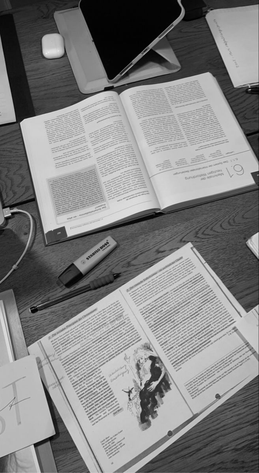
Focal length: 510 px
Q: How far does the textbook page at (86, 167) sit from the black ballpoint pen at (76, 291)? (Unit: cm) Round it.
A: Approx. 21cm.
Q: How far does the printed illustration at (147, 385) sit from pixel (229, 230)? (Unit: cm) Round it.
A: Approx. 28cm.
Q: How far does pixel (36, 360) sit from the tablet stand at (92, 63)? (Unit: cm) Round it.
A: Approx. 54cm.
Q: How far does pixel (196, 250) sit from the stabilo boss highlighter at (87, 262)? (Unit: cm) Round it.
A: Approx. 17cm.
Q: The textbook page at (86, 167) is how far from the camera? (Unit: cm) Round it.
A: Approx. 84cm.
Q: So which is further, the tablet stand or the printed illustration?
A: The tablet stand.
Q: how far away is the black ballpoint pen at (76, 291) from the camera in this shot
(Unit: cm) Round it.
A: Approx. 78cm.
